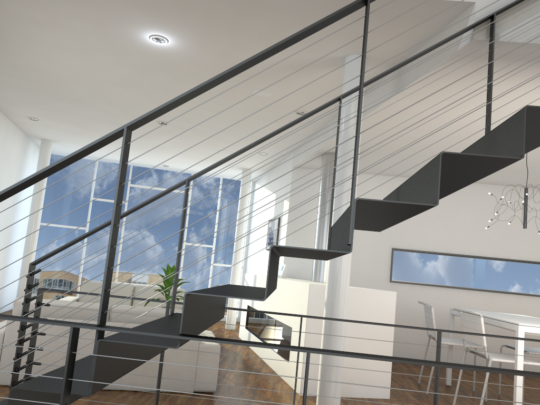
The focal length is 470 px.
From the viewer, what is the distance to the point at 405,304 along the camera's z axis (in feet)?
18.1

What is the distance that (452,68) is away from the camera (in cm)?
276

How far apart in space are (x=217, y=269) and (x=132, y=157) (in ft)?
7.56

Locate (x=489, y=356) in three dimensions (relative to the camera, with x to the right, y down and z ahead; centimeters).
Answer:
(157, 102, 334)

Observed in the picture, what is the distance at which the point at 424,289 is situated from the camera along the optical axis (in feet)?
18.2

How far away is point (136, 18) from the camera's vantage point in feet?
9.65

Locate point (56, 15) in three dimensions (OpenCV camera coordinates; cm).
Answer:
(-137, -128, 300)

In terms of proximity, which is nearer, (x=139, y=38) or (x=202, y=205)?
(x=139, y=38)

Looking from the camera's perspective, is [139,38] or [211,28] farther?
[139,38]

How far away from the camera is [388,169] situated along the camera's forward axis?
540 cm

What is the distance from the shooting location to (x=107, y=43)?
333 centimetres

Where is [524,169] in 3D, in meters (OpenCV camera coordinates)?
(2.62, -0.47, 4.80)

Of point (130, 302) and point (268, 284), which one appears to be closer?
point (268, 284)

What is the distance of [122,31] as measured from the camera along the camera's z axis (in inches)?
123

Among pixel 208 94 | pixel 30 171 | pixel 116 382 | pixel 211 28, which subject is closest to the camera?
pixel 211 28

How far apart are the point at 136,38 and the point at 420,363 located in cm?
284

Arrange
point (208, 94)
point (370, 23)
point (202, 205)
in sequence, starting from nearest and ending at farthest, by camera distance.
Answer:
point (370, 23)
point (208, 94)
point (202, 205)

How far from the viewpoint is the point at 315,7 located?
2629mm

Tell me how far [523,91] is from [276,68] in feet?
5.48

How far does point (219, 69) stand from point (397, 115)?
141cm

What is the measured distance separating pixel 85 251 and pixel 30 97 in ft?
10.9

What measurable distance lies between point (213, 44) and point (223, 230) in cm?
504

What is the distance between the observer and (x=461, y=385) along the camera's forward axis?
451 cm
